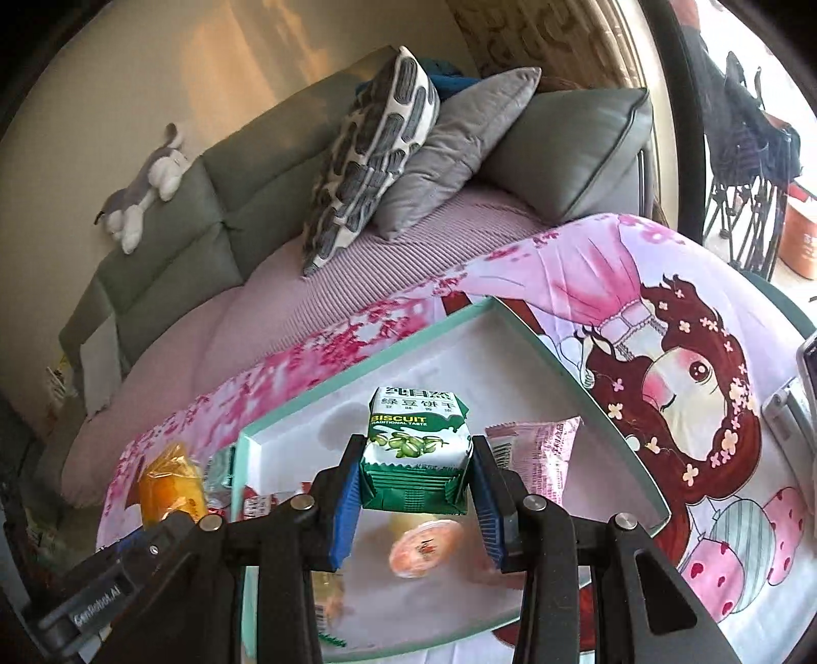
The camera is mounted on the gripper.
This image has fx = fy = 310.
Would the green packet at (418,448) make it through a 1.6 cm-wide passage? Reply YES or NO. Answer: NO
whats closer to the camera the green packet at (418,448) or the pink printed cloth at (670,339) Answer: The green packet is nearer.
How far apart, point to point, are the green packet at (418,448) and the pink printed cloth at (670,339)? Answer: Just about 23.3 cm.
